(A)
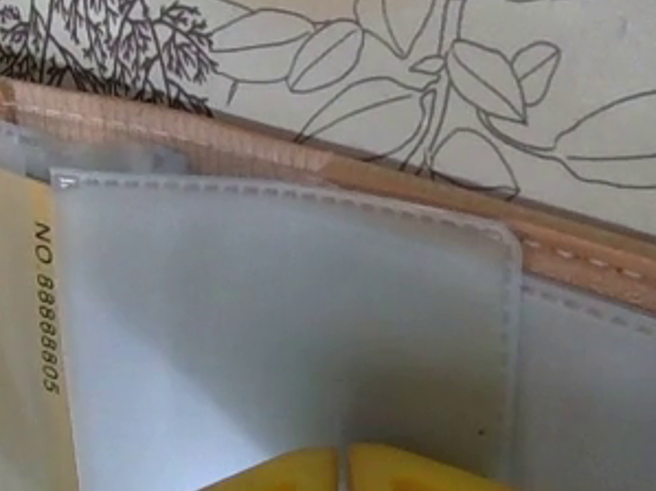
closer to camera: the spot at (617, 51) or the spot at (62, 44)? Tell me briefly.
That would be the spot at (617, 51).
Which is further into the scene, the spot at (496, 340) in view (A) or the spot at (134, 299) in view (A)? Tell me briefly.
The spot at (134, 299) in view (A), by depth.
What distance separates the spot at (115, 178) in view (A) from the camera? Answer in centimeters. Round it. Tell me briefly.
It's roughly 10 cm from the lens.
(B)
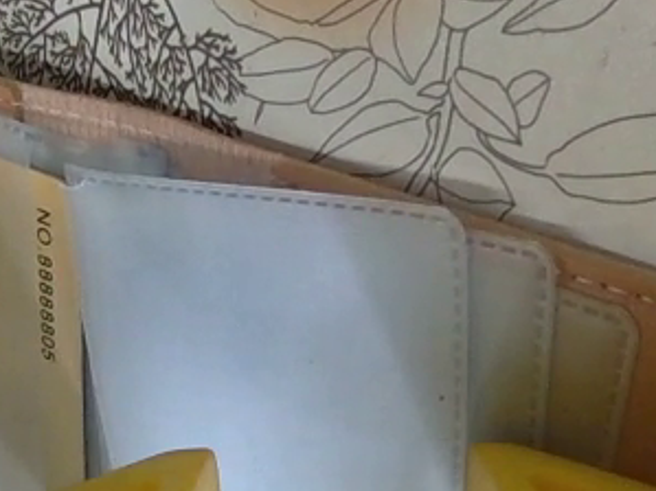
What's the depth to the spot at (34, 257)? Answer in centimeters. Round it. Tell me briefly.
Around 13 cm.
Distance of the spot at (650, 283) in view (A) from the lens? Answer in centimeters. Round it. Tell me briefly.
Depth: 7 cm.
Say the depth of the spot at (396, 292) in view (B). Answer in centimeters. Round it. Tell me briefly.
About 10 cm.
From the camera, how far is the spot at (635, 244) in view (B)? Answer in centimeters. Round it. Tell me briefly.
It's 8 cm away.
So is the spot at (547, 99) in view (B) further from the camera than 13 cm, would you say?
no
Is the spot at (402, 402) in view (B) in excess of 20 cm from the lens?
no
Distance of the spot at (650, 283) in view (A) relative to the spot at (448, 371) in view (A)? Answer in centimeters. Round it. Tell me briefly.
Around 2 cm.
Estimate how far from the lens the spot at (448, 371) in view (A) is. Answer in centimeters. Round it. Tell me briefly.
I'd say 9 cm.
